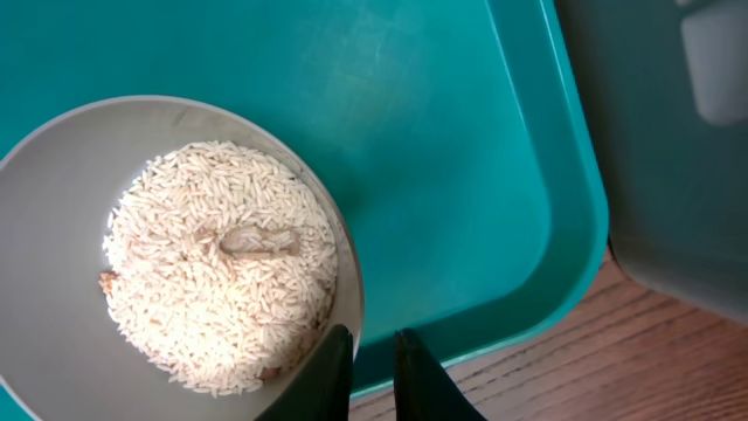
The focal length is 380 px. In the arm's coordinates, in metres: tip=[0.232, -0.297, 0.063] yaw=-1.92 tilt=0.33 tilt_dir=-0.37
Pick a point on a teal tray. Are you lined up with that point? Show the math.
Teal tray: pixel (414, 91)
Spot straight below the gripper: (372, 270)
Error right in the image ≈ 0.017 m
Error up in the image ≈ 0.074 m
Image right, in the arm's axes = (cos(yaw), sin(yaw)) = (cos(-1.92), sin(-1.92)) = (-0.342, -0.940)
Image up, in the arm's axes = (-sin(yaw), cos(yaw)) = (0.940, -0.342)
Move = error right × image right + error up × image up = 0.017 × (-0.342, -0.940) + 0.074 × (0.940, -0.342) = (0.064, -0.041) m
Goal = tip + move = (0.232, -0.297) + (0.064, -0.041) = (0.296, -0.338) m
Length of the move = √(0.064² + (-0.041)²) = 0.076 m
Lined up (within 0.02 m)? 0.076 ≥ 0.02, so no
